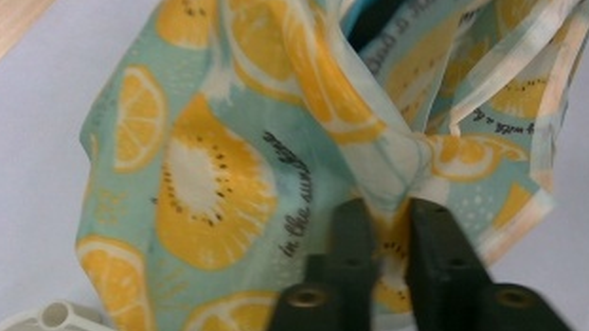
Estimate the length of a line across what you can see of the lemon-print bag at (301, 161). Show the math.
Physical size ≈ 14.9 cm
Edge pixels: (91, 161), (550, 161)
Size in the image = 550 - 91 = 459 px
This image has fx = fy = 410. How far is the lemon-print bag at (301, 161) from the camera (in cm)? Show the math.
Distance from the camera = focal length · physical size / size in the image = 410 · 14.9 / 459 = 13.3 cm
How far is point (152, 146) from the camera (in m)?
0.134
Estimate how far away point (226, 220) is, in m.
0.132
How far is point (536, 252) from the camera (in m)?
0.306
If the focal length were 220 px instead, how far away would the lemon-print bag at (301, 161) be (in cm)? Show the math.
Distance from the camera = focal length · physical size / size in the image = 220 · 14.9 / 459 = 7.1 cm
